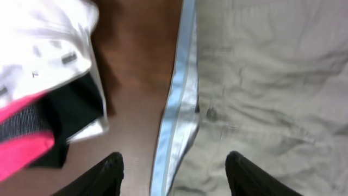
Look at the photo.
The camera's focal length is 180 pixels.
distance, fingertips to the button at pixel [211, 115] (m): 0.170
